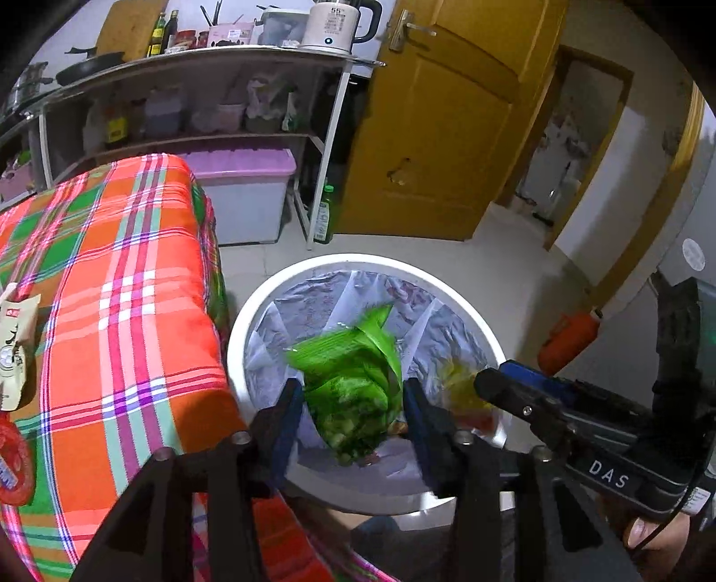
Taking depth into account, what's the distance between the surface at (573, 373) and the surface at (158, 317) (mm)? approx. 687 mm
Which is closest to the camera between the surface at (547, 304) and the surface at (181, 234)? the surface at (181, 234)
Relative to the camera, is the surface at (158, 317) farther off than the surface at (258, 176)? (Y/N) N
